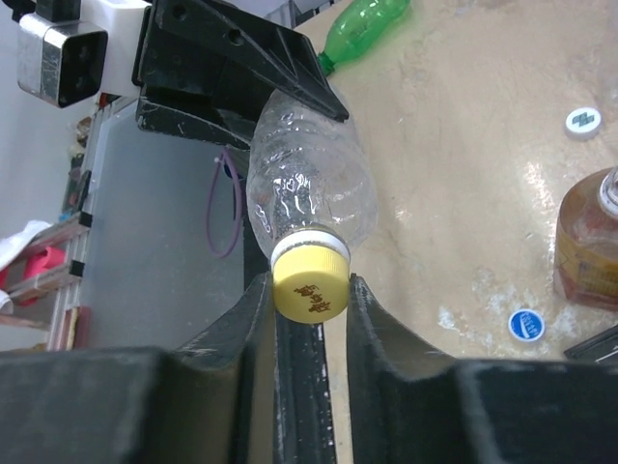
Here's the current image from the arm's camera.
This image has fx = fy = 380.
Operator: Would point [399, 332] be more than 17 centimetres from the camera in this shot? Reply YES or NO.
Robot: NO
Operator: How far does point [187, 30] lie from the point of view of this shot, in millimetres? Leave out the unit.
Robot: 214
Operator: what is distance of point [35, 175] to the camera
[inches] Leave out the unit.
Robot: 83.6
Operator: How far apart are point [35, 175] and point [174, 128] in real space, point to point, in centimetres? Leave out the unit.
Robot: 241.5
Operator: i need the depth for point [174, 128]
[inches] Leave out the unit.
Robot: 9.9
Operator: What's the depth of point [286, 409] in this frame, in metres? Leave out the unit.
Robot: 0.432
